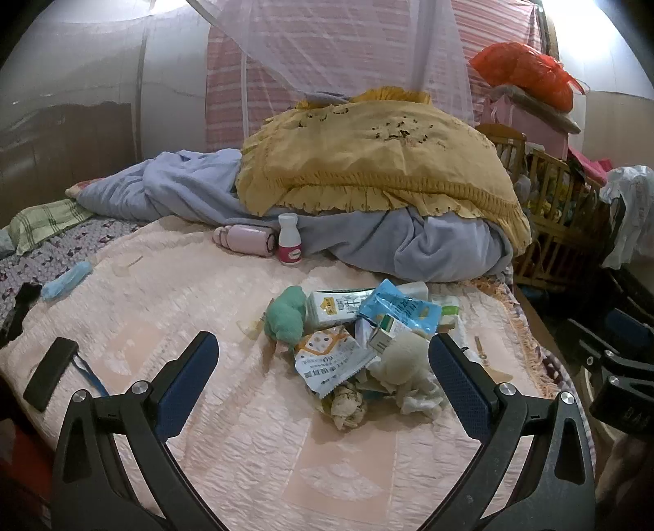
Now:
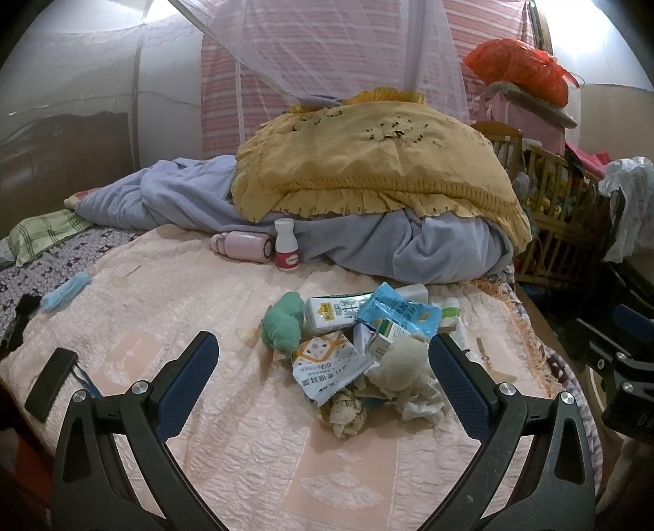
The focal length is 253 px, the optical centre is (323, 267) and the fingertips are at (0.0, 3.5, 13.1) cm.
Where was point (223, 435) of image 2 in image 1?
[224, 425]
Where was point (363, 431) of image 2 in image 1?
[364, 424]
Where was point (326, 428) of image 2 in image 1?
[327, 420]
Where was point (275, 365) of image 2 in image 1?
[277, 357]
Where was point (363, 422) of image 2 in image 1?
[364, 414]
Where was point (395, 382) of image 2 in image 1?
[396, 376]
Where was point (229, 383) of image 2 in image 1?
[230, 373]
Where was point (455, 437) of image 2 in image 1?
[452, 431]
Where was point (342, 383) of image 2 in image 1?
[344, 376]
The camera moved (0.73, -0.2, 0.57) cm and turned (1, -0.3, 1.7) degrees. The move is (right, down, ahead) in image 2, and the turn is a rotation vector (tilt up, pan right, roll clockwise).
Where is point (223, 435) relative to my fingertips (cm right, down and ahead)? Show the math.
Match in image 1: (224, 425)
Lens distortion: too large to triangulate
Depth by eye ≈ 22.1 cm
Right of the camera ≈ -11.2 cm
Down from the camera ≈ 18.9 cm
Offset = (right, down, depth) − fingertips = (-11.2, 18.9, 22.1) − (0.0, 3.5, 13.1) = (-11.2, 15.4, 9.0) cm
Is that point where the fingertips would close? no
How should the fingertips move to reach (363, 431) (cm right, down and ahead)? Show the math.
Match in image 1: (364, 424)
Lens distortion: too large to triangulate
Depth by eye ≈ 23.4 cm
Right of the camera ≈ 4.5 cm
Down from the camera ≈ 18.3 cm
Offset = (right, down, depth) − fingertips = (4.5, 18.3, 23.4) − (0.0, 3.5, 13.1) = (4.5, 14.8, 10.3) cm
Is that point where the fingertips would close? no
